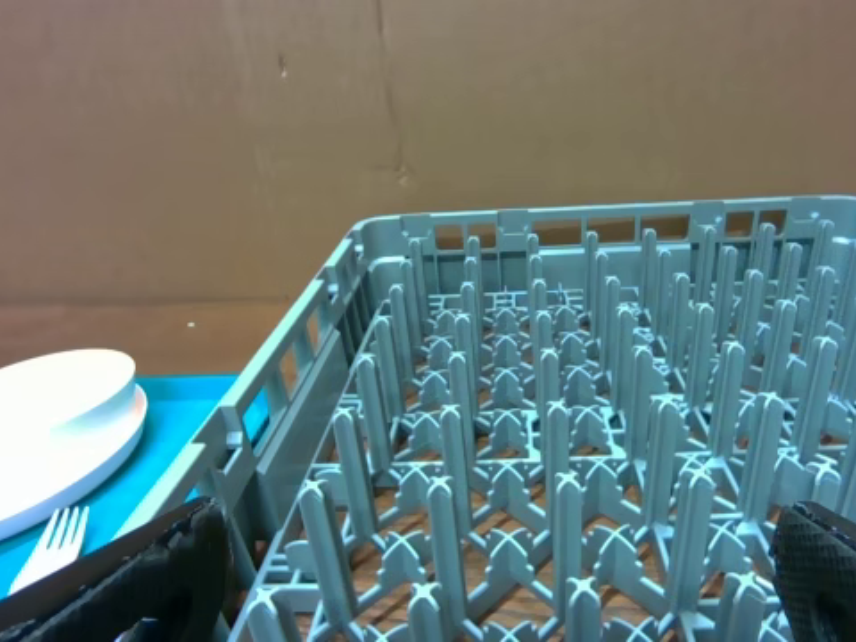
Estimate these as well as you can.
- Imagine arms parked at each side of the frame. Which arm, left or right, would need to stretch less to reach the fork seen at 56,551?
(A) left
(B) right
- (A) left
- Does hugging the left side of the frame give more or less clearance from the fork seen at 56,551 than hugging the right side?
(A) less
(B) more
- (A) less
